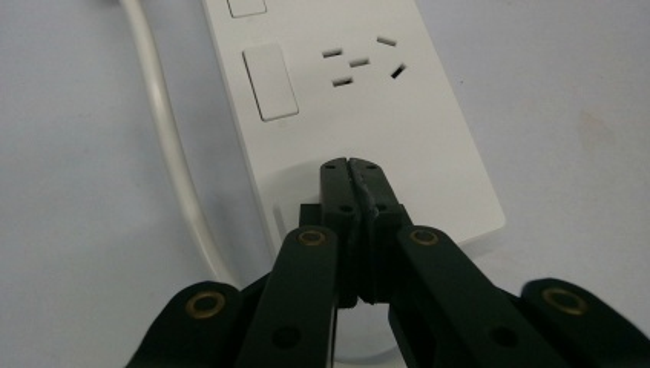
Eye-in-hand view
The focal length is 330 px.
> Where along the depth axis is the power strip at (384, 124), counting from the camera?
4.8 inches
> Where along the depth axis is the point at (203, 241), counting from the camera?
4.3 inches
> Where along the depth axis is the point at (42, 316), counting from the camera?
4.6 inches
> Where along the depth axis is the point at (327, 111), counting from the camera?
4.8 inches
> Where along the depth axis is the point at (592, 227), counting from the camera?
6.0 inches
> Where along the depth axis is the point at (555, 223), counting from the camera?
6.0 inches
